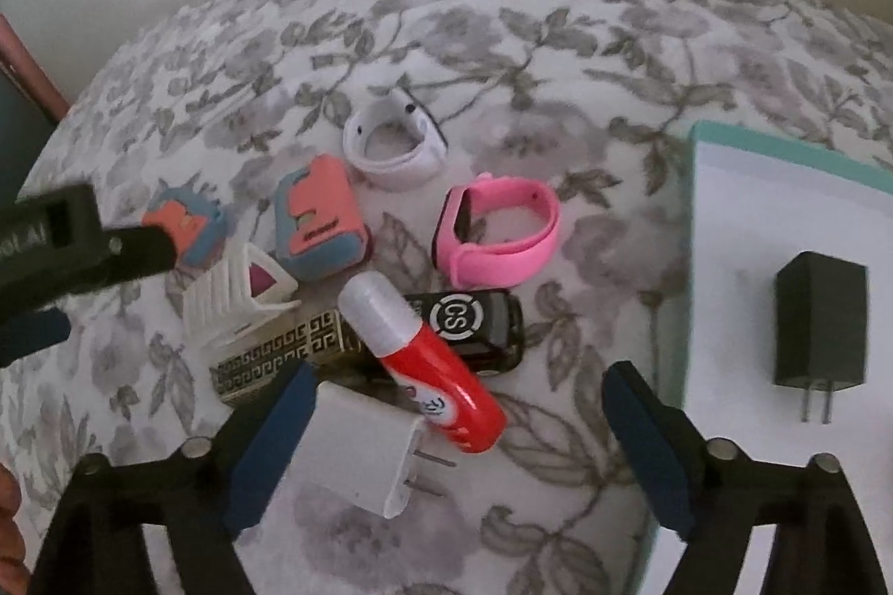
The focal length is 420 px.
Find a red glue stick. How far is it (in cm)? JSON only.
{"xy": [423, 364], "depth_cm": 12.4}
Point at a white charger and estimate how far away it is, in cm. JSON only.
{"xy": [360, 444], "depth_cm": 13.1}
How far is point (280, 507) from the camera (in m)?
0.14
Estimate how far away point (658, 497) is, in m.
0.07
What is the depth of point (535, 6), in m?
0.27
